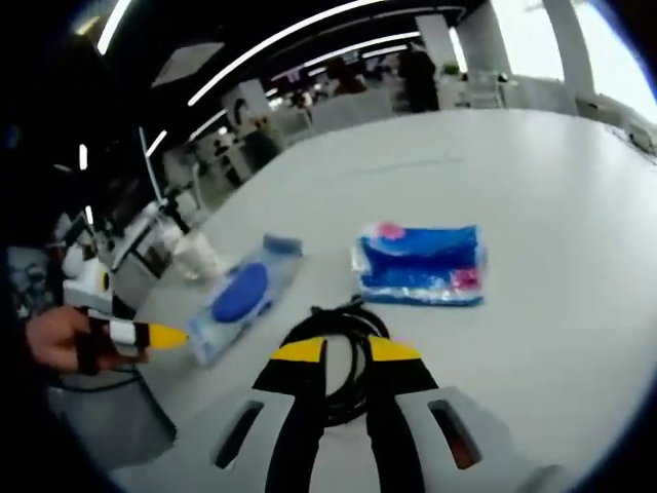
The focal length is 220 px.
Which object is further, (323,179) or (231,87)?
(231,87)

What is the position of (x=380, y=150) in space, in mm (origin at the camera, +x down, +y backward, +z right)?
(-246, -545, 114)

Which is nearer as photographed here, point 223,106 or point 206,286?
point 206,286

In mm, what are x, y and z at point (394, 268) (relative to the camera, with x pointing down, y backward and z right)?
(28, -222, 59)

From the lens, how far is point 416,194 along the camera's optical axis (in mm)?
329

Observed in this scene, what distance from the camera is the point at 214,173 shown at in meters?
3.629

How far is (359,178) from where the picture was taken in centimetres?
44.6

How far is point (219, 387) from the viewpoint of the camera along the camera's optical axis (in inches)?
7.02

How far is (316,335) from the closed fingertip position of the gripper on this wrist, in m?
0.085

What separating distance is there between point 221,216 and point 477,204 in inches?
25.99

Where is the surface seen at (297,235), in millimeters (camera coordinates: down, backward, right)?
(-10, -356, -67)

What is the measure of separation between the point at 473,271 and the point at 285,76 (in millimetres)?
3873

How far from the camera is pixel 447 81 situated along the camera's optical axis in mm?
2315

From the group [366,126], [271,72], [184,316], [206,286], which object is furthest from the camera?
[271,72]

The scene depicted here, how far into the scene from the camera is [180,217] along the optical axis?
24.66 inches

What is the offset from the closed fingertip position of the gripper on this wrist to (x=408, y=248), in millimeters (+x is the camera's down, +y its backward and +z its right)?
(-49, -91, 61)

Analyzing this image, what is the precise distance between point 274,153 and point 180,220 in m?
3.148

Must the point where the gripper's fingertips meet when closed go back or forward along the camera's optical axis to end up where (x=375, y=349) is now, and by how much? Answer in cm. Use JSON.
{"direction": "back", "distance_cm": 3.8}

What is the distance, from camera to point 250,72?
276.4 centimetres

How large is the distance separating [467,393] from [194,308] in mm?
392

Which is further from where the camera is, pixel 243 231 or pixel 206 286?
pixel 243 231

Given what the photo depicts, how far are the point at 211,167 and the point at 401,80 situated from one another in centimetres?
363.7

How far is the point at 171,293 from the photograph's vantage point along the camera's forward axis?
0.370 metres

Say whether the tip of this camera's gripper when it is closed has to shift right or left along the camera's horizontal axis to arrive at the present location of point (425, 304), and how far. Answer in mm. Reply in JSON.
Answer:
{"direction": "right", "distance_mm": 71}

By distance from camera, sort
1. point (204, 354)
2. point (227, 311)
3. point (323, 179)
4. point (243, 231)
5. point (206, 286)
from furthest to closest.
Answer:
point (323, 179)
point (243, 231)
point (206, 286)
point (227, 311)
point (204, 354)

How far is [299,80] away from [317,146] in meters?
2.948

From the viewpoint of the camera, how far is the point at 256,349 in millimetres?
209
